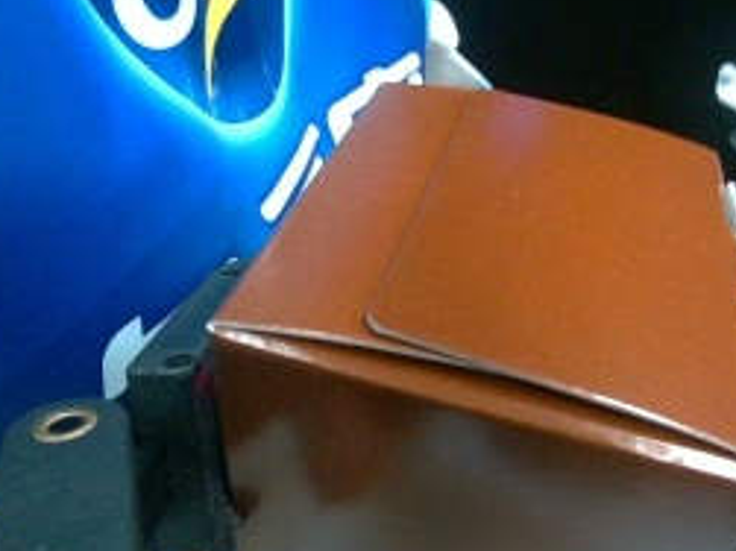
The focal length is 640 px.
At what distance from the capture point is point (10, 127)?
2.76 inches

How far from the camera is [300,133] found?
0.419ft

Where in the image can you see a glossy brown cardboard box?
[511,356]

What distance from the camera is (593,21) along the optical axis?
916 mm

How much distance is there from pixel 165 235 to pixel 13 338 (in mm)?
24

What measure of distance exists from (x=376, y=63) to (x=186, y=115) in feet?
0.230

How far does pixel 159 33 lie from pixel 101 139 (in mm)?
18

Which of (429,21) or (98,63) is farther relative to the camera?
(429,21)

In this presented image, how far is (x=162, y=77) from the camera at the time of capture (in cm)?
8.9

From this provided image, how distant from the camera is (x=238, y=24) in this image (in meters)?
0.107

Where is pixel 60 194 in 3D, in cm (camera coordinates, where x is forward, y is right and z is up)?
(7.6, -3.5, 0.9)

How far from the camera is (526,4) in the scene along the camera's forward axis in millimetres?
925

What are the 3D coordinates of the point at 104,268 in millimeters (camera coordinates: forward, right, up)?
(83, -33, 1)

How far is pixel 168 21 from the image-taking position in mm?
90

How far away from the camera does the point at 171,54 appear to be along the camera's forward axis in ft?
0.297

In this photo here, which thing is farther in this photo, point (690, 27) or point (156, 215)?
point (690, 27)

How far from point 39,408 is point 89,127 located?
3.4 centimetres
